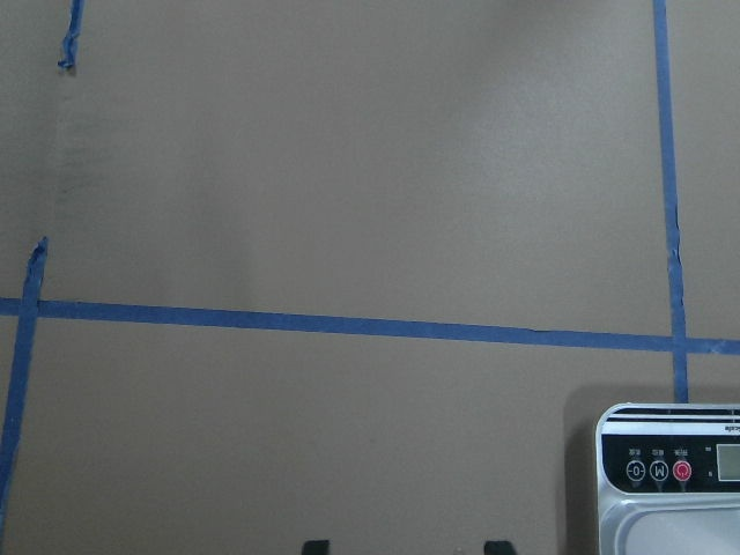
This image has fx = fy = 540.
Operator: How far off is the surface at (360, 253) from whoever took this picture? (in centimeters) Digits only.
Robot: 33.8
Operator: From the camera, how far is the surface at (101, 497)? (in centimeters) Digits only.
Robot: 30.0
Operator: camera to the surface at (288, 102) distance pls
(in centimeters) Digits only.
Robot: 34.8
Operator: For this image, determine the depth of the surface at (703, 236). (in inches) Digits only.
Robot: 14.4
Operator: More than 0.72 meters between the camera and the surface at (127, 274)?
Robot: no
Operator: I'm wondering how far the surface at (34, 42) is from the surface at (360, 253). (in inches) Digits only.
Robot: 9.6
